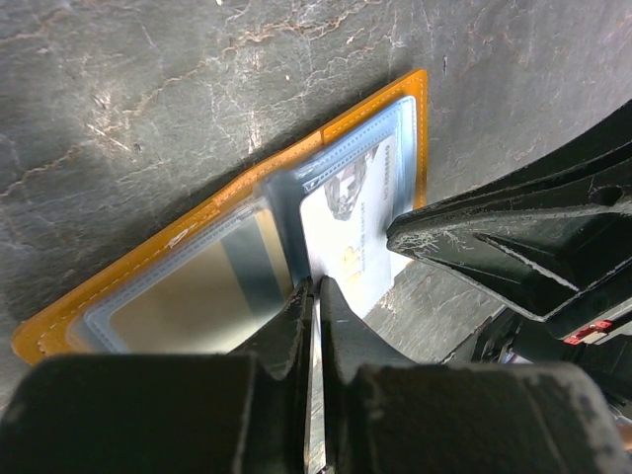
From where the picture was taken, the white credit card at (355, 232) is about 15.4 cm away.
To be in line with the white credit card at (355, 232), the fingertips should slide 1.6 cm right.
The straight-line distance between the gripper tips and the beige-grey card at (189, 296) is 5.0 cm.
